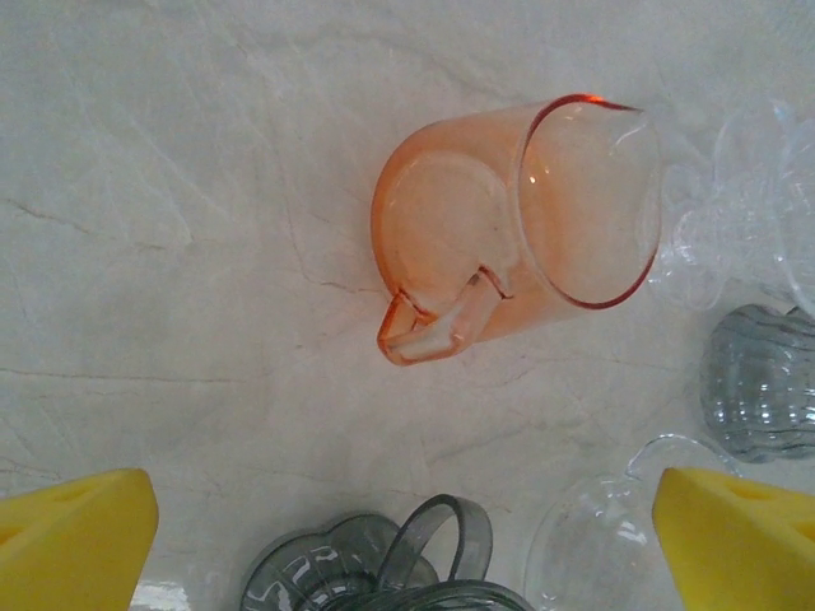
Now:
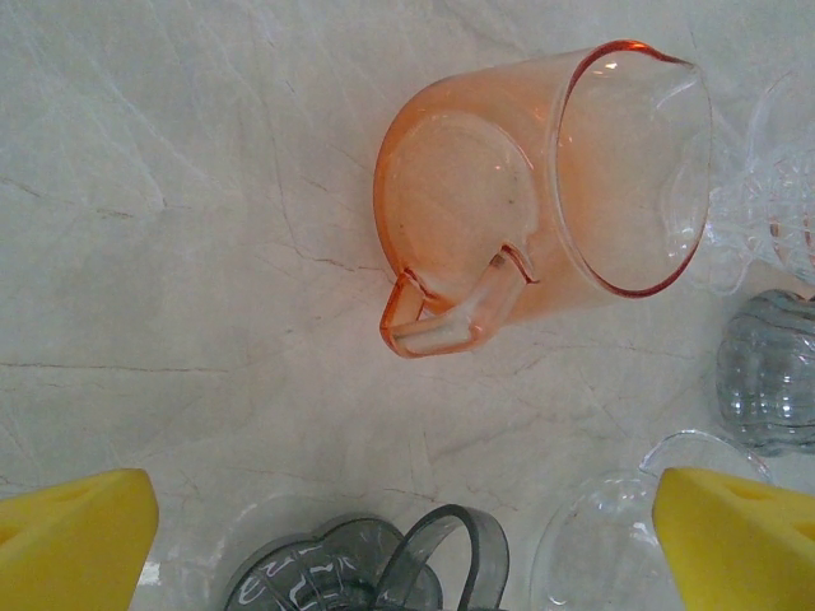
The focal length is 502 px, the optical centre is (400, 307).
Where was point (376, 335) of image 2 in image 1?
[374, 347]
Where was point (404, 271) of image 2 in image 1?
[399, 292]
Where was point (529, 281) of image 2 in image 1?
[503, 297]
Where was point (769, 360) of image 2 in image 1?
[747, 371]
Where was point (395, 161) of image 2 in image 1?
[389, 196]
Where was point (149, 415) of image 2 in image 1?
[178, 420]
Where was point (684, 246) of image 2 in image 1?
[642, 264]
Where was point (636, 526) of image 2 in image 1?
[624, 526]
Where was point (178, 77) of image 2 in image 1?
[204, 130]
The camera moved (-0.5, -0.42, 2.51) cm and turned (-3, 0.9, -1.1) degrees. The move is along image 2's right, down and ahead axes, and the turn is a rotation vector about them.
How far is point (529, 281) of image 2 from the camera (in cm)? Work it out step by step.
Same point in image 1: (503, 297)
Lens distortion: small
Without the rotation = (503, 297) rotated by (3, -0.9, 1.1) degrees = (495, 273)
Disparity in x = 495 - 529 = -34 px
Pixels from centre = 495 - 400 = 95 px
Depth = (focal length × move right - pixels from centre × move ahead) / disparity = (502 × (-0.5) - 95 × 2.51) / (-34) = (-251 - 238.45) / (-34) = -489.45 / (-34) = 14.4 cm
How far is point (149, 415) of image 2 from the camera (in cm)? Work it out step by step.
Same point in image 1: (178, 420)
Lens distortion: small
Without the rotation = (178, 420) rotated by (3, -0.9, 1.1) degrees = (169, 389)
Disparity in y = 389 - 415 = -26 px
Pixels from centre = 389 - 307 = 82 px
Depth = (focal length × move down - pixels from centre × move ahead) / disparity = (502 × (-0.42) - 82 × 2.51) / (-26) = (-210.84 - 205.82) / (-26) = -416.66 / (-26) = 16.0 cm
